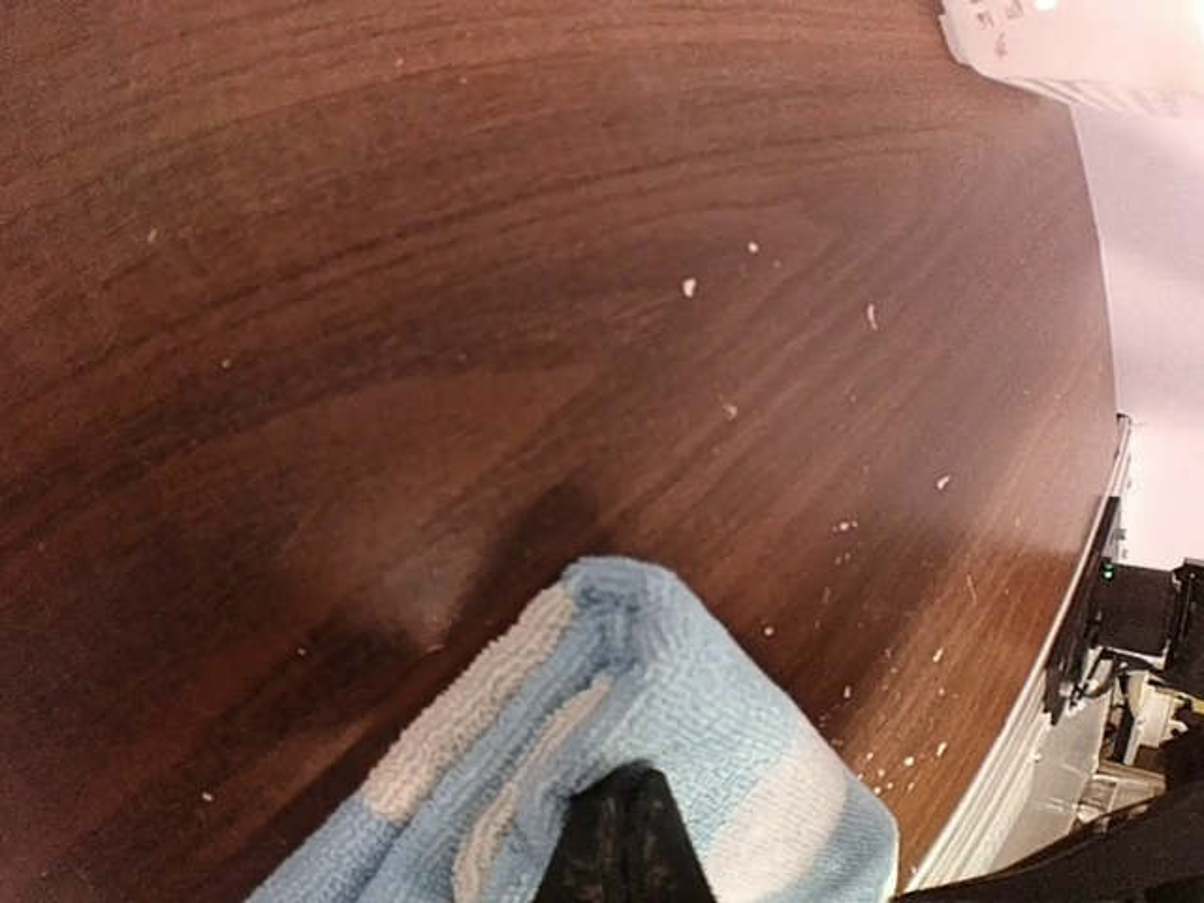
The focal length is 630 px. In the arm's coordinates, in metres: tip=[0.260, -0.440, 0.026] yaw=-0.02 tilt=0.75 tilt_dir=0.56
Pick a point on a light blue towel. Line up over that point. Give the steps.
Light blue towel: at (616, 672)
Going straight down, the gripper lands at: (567, 759)
Gap right in the image: about 0.000 m
Gap up in the image: about 0.022 m
Image right, in the arm's axes = (cos(yaw), sin(yaw)) = (cos(-0.02), sin(-0.02)) = (1.000, -0.020)
Image up, in the arm's axes = (-sin(yaw), cos(yaw)) = (0.020, 1.000)
Move = gap right * image right + gap up * image up = 0.000 * (1.000, -0.020) + 0.022 * (0.020, 1.000) = (0.000, 0.022) m
New position = tip + move = (0.260, -0.440) + (0.000, 0.022) = (0.260, -0.418) m
Distance to move = sqrt(0.000^2 + 0.022^2) = 0.022 m
Lined up to begin with (within 0.02 m)? 0.022 >= 0.02, so no
